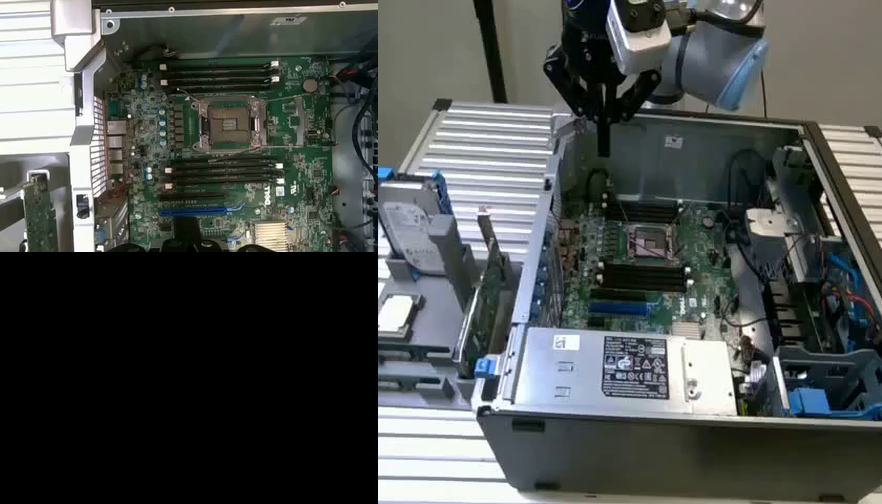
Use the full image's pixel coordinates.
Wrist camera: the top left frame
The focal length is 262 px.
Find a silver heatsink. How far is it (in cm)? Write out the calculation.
Position in the image: (274, 237)
Edges: (254, 238), (288, 238)
Apparent size = 288 − 254 = 34 px
True size ≈ 4.6 cm
Depth = focal length × true size / apparent size = 262 × 4.6 / 34 = 35.4 cm
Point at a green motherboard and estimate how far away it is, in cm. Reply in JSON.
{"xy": [298, 201], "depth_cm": 36.0}
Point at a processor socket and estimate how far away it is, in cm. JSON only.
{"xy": [230, 124], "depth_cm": 35.8}
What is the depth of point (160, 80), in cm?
35.6
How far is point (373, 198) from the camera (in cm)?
35.0
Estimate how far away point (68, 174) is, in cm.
37.9
